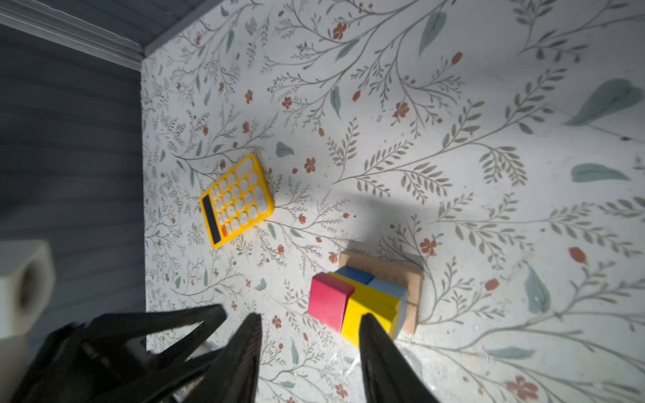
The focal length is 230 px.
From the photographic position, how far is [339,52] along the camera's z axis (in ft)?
0.771

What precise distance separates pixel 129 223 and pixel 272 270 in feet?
1.711

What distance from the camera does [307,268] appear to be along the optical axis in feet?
0.884

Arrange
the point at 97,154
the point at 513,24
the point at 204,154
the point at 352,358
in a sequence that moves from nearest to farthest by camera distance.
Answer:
the point at 513,24 → the point at 352,358 → the point at 204,154 → the point at 97,154

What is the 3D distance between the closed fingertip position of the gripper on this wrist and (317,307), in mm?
82

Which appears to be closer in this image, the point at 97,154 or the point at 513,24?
the point at 513,24

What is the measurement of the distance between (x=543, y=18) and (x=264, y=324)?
0.393m

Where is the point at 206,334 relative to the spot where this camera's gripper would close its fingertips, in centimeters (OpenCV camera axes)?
(-7.8, 4.8, 7.7)

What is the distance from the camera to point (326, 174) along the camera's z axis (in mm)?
250

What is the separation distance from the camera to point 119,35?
523 mm

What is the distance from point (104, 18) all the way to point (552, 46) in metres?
0.718

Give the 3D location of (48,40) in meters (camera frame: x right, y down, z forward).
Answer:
(-0.540, -0.302, 0.463)

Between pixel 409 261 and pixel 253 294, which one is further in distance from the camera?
pixel 253 294

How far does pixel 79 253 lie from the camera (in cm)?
52.6

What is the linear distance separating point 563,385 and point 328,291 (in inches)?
6.43

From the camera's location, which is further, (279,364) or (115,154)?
(115,154)

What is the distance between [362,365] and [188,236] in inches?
16.79

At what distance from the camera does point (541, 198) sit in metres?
0.152

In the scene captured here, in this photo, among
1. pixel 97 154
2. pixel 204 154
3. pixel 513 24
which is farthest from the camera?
pixel 97 154

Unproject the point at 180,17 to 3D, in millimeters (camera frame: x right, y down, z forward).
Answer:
(-265, -341, 460)

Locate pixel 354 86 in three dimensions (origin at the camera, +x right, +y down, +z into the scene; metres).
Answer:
(0.043, -0.104, 0.227)

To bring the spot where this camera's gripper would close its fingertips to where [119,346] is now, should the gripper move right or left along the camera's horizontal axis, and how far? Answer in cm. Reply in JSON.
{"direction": "left", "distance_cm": 12.2}

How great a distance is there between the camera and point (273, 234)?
301 millimetres

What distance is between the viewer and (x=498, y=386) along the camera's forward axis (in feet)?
0.553

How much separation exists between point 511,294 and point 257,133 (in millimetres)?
305

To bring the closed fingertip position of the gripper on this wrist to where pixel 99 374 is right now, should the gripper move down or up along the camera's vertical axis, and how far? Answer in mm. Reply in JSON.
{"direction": "down", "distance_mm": 54}

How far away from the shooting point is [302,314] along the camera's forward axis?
277 mm
